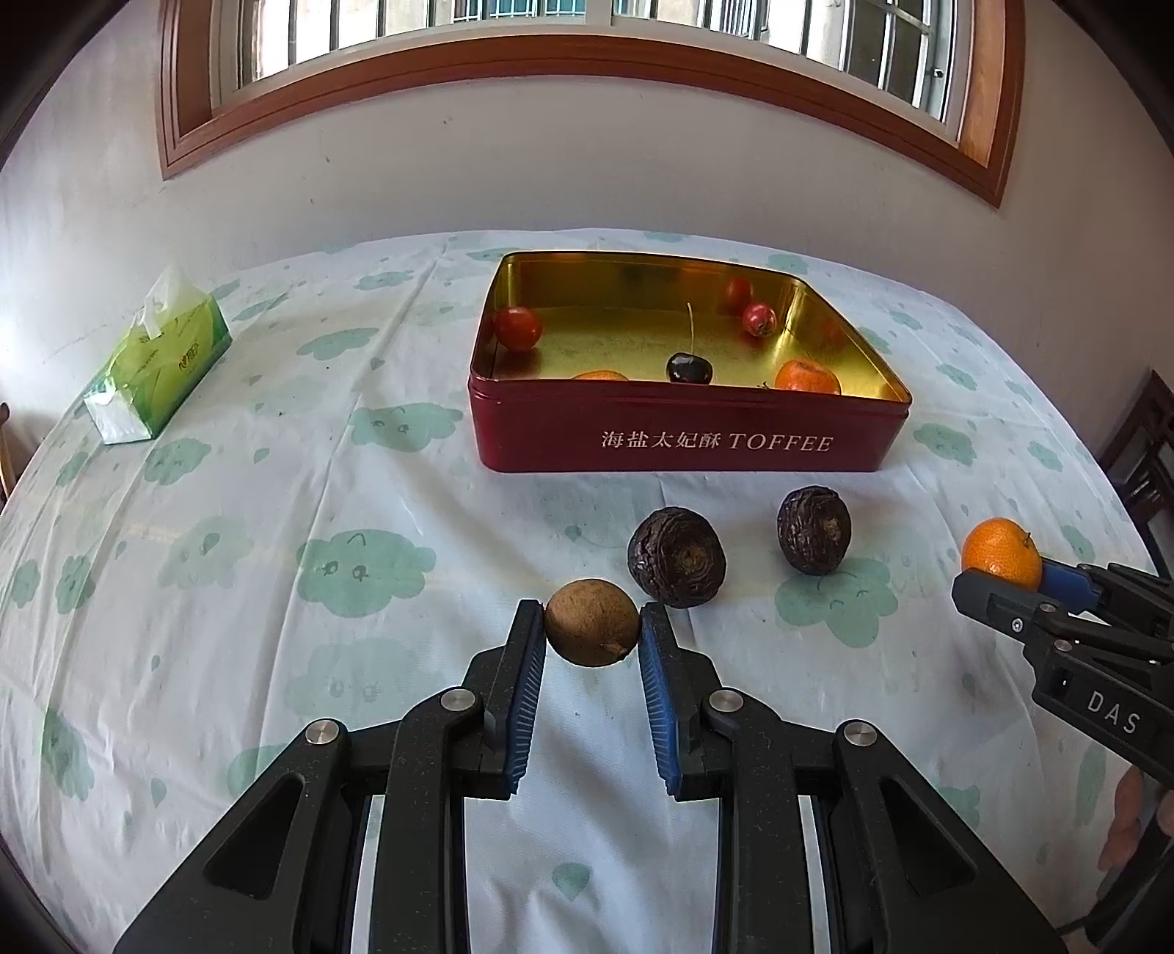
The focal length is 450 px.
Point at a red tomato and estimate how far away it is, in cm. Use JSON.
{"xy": [515, 326], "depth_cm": 26.4}
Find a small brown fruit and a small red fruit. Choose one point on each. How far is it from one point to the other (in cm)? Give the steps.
Small brown fruit: at (593, 621), depth ≈ 11.0 cm
Small red fruit: at (760, 319), depth ≈ 30.7 cm
Difference in the image plane ≈ 20.9 cm
Depth difference = 30.7 − 11.0 = 19.7 cm
Straight-line distance = √(difference in the image plane² + depth difference²) = √(20.9² + 19.7²) = 28.7 cm
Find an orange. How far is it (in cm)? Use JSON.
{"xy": [797, 376], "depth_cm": 23.9}
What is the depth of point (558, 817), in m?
0.117
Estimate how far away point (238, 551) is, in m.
0.170
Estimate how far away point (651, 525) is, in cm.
16.2
